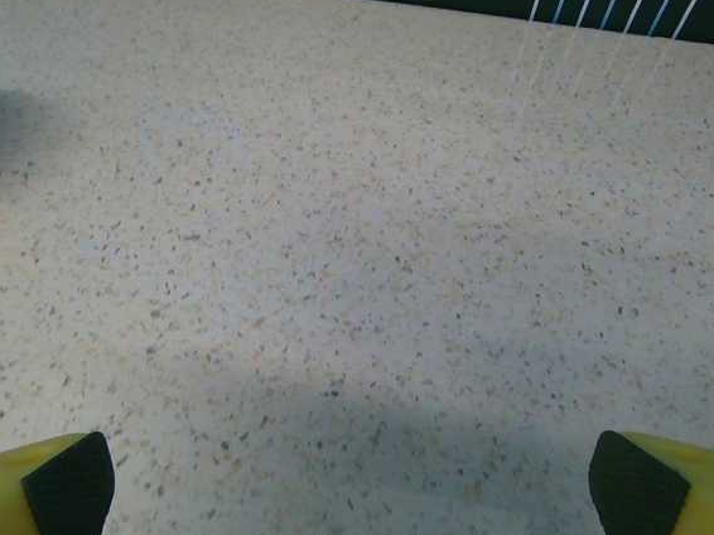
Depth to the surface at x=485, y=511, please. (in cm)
Around 16.3 cm
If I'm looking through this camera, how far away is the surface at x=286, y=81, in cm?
Around 32.4 cm
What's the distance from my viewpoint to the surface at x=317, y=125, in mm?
Around 295 mm
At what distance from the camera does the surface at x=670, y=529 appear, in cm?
Around 7.3 cm
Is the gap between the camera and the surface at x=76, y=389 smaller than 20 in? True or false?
True
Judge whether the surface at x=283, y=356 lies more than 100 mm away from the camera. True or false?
True
